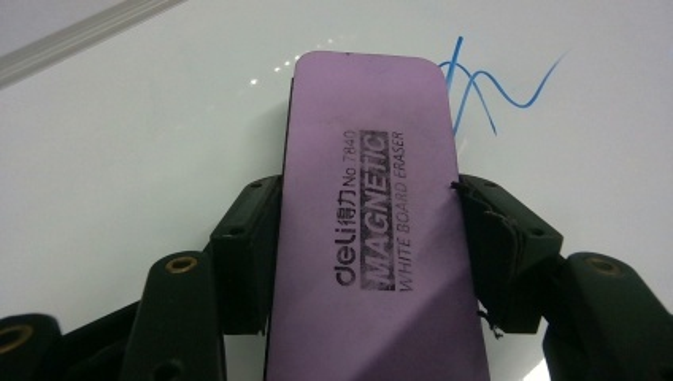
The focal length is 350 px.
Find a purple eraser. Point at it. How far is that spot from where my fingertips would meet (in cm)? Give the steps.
Where the fingertips would meet: at (365, 213), depth ≈ 11.4 cm
Purple eraser: at (375, 319), depth ≈ 7.5 cm
Ahead = object depth - fingertip depth = 7.5 - 11.4 = -3.9 cm
Right of the fingertips ≈ -0.1 cm
Down from the fingertips ≈ 2.1 cm
Total distance = √(ahead² + right² + down²) = √((-3.9)² + (-0.1)² + 2.1²) = 4.4 cm
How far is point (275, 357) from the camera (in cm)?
7.1
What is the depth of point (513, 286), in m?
0.068
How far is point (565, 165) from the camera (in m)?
0.134
